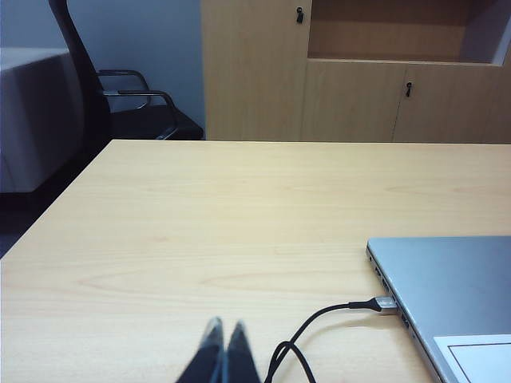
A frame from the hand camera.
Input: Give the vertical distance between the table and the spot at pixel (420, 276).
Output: about 2.1 cm
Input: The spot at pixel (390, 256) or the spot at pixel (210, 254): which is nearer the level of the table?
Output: the spot at pixel (210, 254)
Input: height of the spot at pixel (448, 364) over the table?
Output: about 2.0 cm
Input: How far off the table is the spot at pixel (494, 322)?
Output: about 2.0 cm
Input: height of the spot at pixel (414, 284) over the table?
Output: about 2.1 cm
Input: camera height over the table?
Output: about 23.6 cm
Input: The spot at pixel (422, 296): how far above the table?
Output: about 2.1 cm
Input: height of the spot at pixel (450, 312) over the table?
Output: about 2.0 cm
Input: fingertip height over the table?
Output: about 15.9 cm
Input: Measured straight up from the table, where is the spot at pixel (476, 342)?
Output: about 2.0 cm
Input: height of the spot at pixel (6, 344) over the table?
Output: about 0.0 cm
